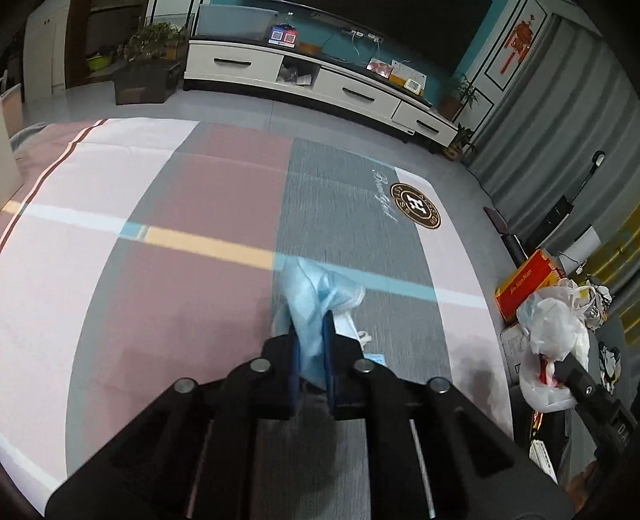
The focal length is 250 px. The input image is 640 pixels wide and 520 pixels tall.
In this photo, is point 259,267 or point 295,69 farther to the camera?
point 295,69

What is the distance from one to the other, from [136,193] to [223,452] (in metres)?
0.208

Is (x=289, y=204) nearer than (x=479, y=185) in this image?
Yes

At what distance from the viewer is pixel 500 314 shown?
90.3 centimetres

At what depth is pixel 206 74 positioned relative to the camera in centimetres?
110.4

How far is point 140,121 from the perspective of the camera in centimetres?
22.5

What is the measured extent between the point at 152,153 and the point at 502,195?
8.060 feet

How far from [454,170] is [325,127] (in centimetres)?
126.5

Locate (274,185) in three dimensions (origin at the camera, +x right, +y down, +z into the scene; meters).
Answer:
(-0.034, -0.067, 0.224)

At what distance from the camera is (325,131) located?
129.7 cm

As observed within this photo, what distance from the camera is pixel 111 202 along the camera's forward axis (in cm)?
15.4

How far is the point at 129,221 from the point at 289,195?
144 millimetres

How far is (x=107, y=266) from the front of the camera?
0.127 metres

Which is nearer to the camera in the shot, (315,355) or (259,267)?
(315,355)

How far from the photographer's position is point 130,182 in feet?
0.562

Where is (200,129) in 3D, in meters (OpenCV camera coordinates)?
(-0.132, -0.153, 0.246)

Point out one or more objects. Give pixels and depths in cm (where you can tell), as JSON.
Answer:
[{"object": "striped tablecloth", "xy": [180, 247], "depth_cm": 15.7}, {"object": "crumpled blue face mask", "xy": [310, 287], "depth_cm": 10.2}, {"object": "bag", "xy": [555, 335]}]

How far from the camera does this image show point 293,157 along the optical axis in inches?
10.36
